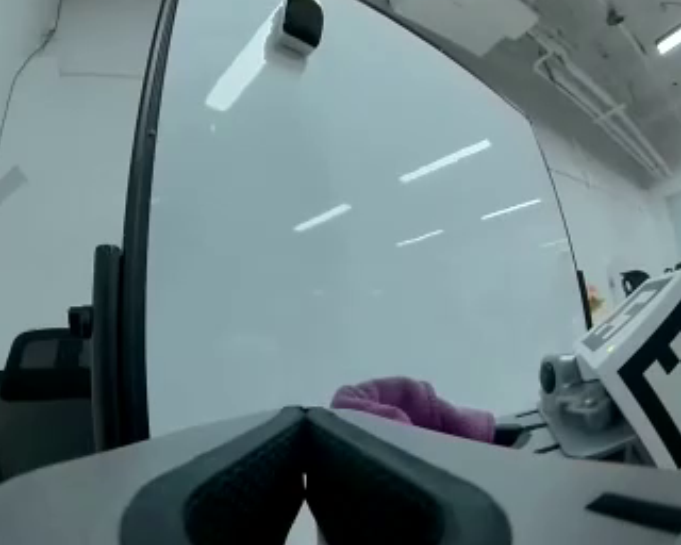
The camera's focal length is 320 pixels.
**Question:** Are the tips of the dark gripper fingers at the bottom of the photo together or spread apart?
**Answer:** The tips of the gripper fingers are together.

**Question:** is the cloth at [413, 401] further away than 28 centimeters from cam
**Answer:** No.

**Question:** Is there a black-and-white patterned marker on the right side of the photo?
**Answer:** Yes, there is.

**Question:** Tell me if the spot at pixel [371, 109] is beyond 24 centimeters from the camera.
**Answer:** Yes.

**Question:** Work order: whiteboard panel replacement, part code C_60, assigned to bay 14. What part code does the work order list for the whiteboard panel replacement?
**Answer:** The part code listed is C_60.

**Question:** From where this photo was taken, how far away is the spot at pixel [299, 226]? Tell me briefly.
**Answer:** 33.3 centimeters or so.

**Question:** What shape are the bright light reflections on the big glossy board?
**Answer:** They are long, narrow strips.

